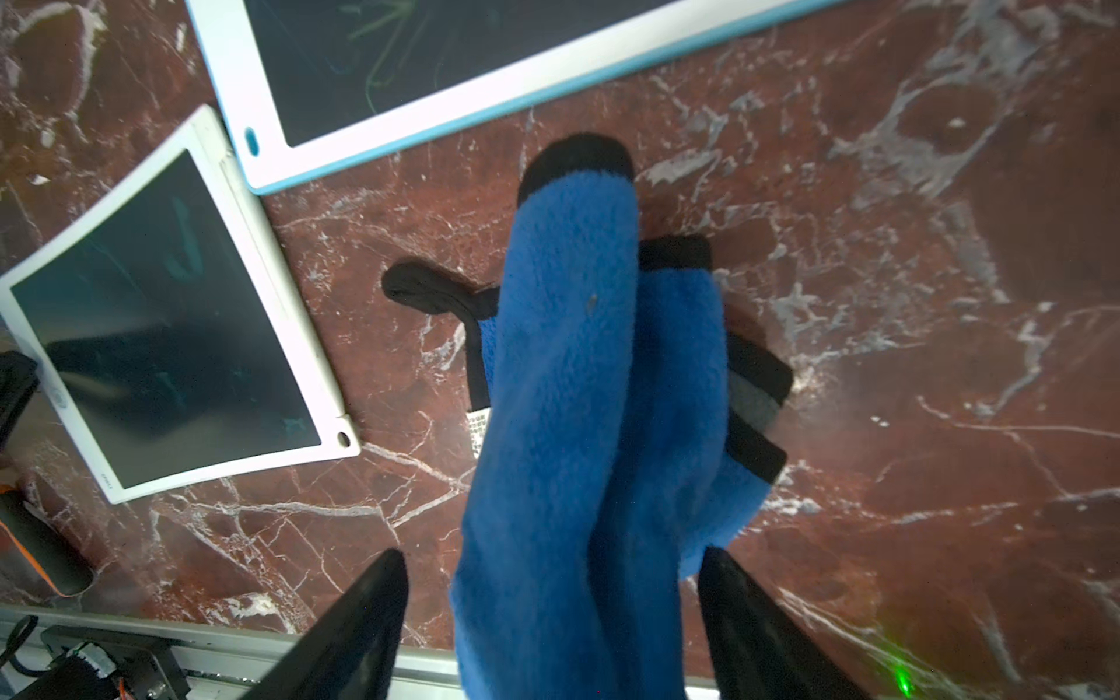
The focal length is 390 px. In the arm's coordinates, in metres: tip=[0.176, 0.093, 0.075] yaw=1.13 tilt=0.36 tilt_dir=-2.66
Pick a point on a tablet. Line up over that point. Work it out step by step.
Tablet: at (153, 310)
Going straight down, the gripper lands at: (603, 434)
Error right in the image ≈ -0.249 m
Error up in the image ≈ 0.036 m
Image right, in the arm's axes = (cos(yaw), sin(yaw)) = (cos(1.13), sin(1.13)) = (0.427, 0.904)
Image up, in the arm's axes = (-sin(yaw), cos(yaw)) = (-0.904, 0.427)
Move = error right · image right + error up · image up = -0.249 · (0.427, 0.904) + 0.036 · (-0.904, 0.427) = (-0.139, -0.210) m
Goal = tip + move = (0.176, 0.093) + (-0.139, -0.210) = (0.037, -0.117) m
Length of the move = √((-0.139)² + (-0.210)²) = 0.252 m
Lined up before the move (within 0.02 m)? 0.252 ≥ 0.02, so no
